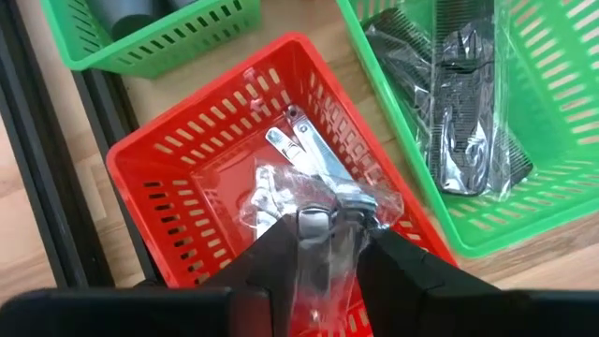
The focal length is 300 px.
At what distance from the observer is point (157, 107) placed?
205 mm

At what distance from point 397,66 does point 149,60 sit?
0.487 feet

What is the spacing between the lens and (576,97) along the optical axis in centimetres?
16.1

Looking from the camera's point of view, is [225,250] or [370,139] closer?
[370,139]

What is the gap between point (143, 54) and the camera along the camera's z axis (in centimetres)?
16.7

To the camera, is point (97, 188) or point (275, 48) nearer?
point (275, 48)

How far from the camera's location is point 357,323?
0.164 m

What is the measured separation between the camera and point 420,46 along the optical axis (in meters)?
0.182

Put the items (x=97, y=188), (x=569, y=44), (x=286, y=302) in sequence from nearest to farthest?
(x=286, y=302)
(x=569, y=44)
(x=97, y=188)

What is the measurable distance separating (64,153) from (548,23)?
0.302 meters

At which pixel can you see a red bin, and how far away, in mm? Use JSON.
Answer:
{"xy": [168, 178], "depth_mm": 172}

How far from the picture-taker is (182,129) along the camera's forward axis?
15.4 cm

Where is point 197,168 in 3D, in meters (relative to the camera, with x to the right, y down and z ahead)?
(-0.066, -0.002, 0.193)

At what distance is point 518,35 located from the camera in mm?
176

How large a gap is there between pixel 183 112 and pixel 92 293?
122 millimetres

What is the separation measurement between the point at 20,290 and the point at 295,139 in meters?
0.214

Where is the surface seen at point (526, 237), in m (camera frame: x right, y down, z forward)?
(0.087, 0.026, 0.116)

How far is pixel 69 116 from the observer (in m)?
0.209

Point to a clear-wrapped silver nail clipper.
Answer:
[322,202]
